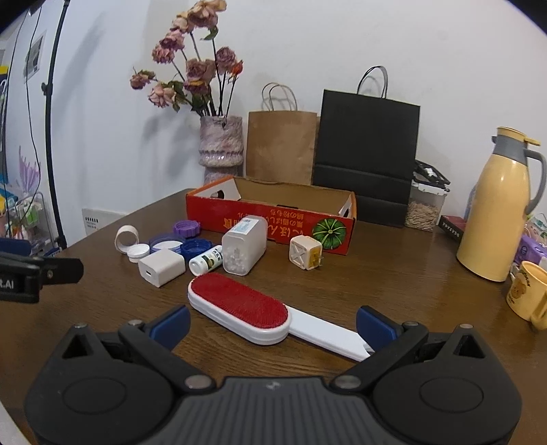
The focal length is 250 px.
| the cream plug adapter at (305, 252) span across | 5.2 cm |
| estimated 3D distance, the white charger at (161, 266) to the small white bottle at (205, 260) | 6.3 cm |
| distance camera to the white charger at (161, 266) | 31.5 cm |
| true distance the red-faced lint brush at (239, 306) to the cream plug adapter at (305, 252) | 15.4 cm |
